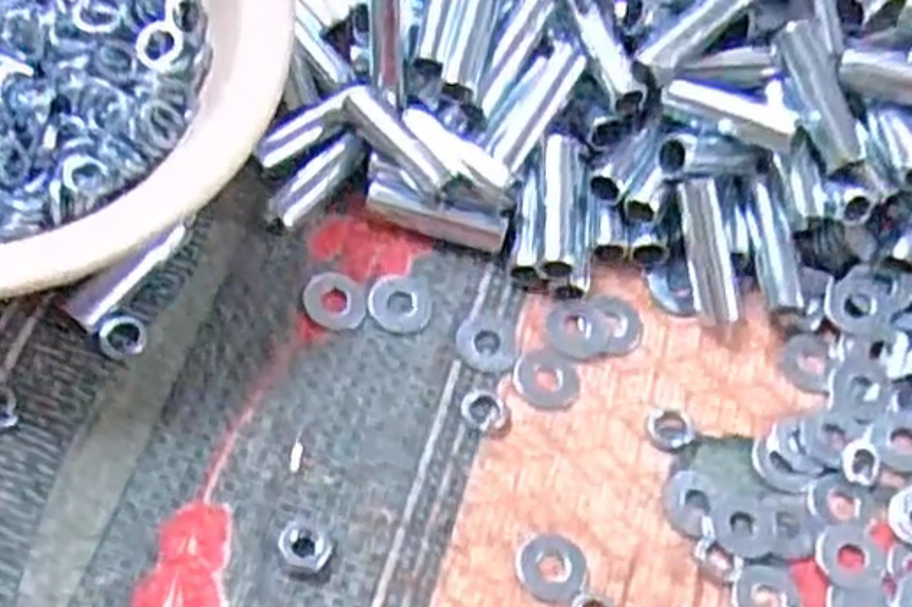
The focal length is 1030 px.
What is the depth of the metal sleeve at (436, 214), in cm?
30.7
